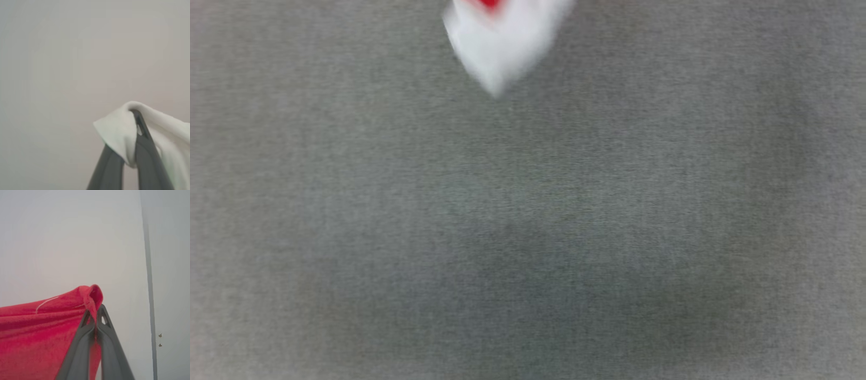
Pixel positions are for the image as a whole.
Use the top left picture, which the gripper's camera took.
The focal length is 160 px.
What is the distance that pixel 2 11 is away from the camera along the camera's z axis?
0.255 m

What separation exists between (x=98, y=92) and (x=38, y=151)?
0.158 meters

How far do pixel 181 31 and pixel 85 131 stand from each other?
33.6 cm

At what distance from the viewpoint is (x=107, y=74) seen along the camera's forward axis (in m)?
0.331

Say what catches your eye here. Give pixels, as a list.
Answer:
- white sleeve (183,151)

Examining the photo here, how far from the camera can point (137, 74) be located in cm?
35.3

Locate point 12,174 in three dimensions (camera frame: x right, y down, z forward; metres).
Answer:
(-0.145, 0.143, 0.314)

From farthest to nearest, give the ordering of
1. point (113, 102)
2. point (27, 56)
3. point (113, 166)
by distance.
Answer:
point (113, 102) → point (27, 56) → point (113, 166)

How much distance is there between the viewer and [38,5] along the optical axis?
0.265 meters

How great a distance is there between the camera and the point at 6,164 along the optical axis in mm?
308

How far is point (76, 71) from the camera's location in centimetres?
31.0

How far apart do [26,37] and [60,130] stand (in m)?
0.170

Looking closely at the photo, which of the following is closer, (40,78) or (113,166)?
(113,166)

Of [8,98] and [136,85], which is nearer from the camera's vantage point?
[8,98]

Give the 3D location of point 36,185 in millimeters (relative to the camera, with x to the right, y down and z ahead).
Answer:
(-113, 176, 330)

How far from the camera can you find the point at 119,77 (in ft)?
1.119

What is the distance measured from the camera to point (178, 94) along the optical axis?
40.5 cm

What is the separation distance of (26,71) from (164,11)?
31.3 centimetres
